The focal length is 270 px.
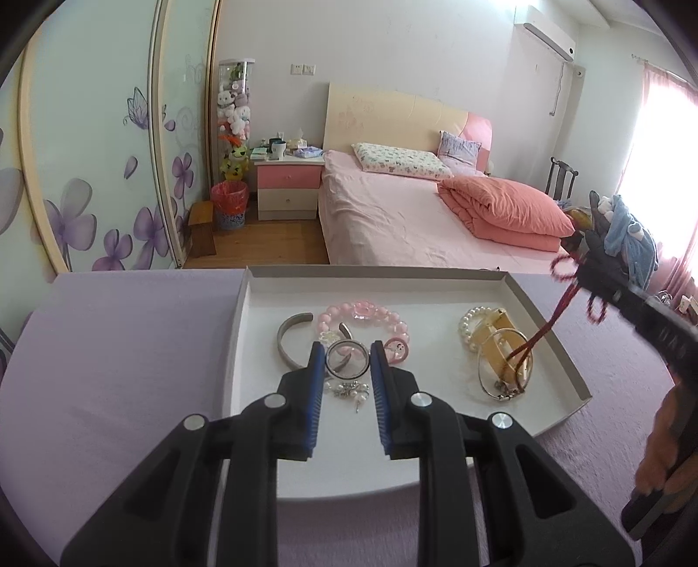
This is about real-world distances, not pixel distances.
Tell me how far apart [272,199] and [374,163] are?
2.411 ft

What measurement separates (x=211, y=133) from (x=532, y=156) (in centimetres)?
308.5

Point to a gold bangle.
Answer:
(499, 351)

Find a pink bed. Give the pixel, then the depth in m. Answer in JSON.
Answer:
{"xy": [392, 217], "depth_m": 1.144}

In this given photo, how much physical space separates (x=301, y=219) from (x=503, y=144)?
2.077 m

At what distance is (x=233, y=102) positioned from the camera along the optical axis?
1.359 m

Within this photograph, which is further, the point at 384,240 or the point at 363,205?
the point at 363,205

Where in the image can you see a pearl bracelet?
(467, 321)

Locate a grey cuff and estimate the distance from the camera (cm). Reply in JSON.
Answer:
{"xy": [287, 338], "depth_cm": 23.1}

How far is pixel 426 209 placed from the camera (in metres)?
1.293

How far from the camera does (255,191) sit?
1.828 metres

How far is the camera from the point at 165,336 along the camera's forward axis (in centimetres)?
21.0

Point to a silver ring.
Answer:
(344, 358)

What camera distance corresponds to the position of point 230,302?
258 mm

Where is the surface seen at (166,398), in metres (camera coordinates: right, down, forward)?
(-0.147, 0.093, 0.166)

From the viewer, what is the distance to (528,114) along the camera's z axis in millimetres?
1840

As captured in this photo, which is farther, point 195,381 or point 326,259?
point 326,259

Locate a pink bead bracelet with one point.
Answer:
(362, 311)

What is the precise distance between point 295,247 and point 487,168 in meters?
1.905

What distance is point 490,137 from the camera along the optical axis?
6.334ft

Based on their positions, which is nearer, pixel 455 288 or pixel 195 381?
pixel 195 381

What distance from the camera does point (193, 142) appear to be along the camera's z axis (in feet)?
4.414

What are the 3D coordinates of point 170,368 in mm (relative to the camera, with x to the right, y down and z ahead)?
(-154, 73, 187)
